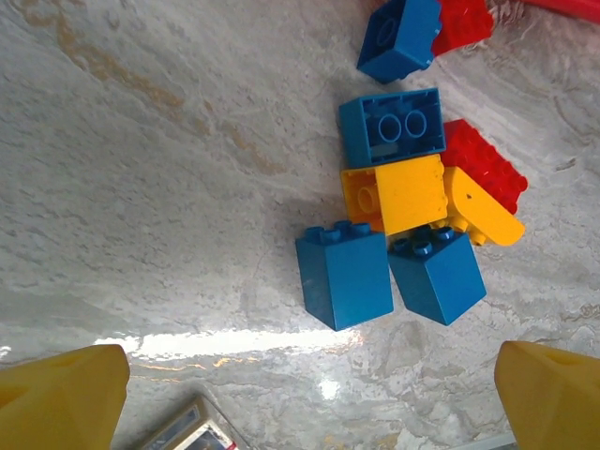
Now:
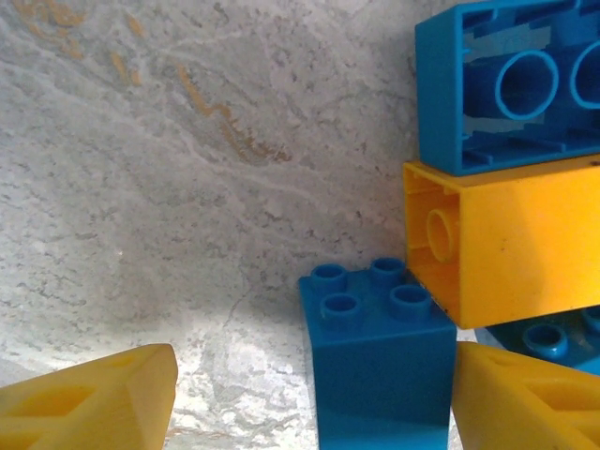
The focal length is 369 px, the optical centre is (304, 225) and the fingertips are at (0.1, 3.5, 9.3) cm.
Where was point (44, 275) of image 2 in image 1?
[146, 248]
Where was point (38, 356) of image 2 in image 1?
[135, 309]
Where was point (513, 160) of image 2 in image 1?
[391, 159]
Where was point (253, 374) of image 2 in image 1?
[272, 308]
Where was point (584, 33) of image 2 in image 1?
[406, 108]
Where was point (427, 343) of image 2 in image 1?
[372, 242]
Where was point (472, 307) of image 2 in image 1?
[388, 223]
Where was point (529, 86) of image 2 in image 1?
[390, 129]
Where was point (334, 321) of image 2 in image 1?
[329, 239]
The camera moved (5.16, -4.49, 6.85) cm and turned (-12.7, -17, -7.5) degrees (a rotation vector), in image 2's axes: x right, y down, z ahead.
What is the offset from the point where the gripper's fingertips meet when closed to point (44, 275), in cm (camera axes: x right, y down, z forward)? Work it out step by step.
In image 1: (146, 248)
Lens distortion: small
Corrected for the turn = (146, 248) rotated by (12.7, 17, 7.5) degrees = (266, 154)
Shift in x = 266 - 44 = 222 px
Pixels from centre = 266 - 304 = -38 px
Depth = (focal length * move right - pixels from centre * move ahead) / shift = (369 * 5.16 - (-38) * 6.85) / 222 = (1904.04 - (-260.3)) / 222 = 2164.34 / 222 = 9.7 cm
Right of the camera = (x - centre x) * depth / focal length = (44 - 304) * 9.7 / 369 = -6.8 cm
Down from the camera = (y - centre y) * depth / focal length = (275 - 225) * 9.7 / 369 = 1.3 cm
From the fingertips = (right, down, depth) - fingertips = (-6.8, 1.3, 9.7) - (0.1, 3.5, 9.3) = (-6.9, -2.2, 0.4) cm
Between the fingers? no
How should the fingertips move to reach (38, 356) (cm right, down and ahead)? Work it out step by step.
In image 1: (135, 309)
Lens distortion: small
Corrected for the turn = (135, 309) rotated by (12.7, 17, 7.5) degrees = (253, 208)
Shift in x = 253 - 38 = 215 px
Pixels from centre = 253 - 304 = -51 px
Depth = (focal length * move right - pixels from centre * move ahead) / shift = (369 * 5.16 - (-51) * 6.85) / 215 = (1904.04 - (-349.35)) / 215 = 2253.39 / 215 = 10.5 cm
Right of the camera = (x - centre x) * depth / focal length = (38 - 304) * 10.5 / 369 = -7.6 cm
Down from the camera = (y - centre y) * depth / focal length = (356 - 225) * 10.5 / 369 = 3.7 cm
From the fingertips = (right, down, depth) - fingertips = (-7.6, 3.7, 10.5) - (0.1, 3.5, 9.3) = (-7.7, 0.2, 1.2) cm
Between the fingers? no
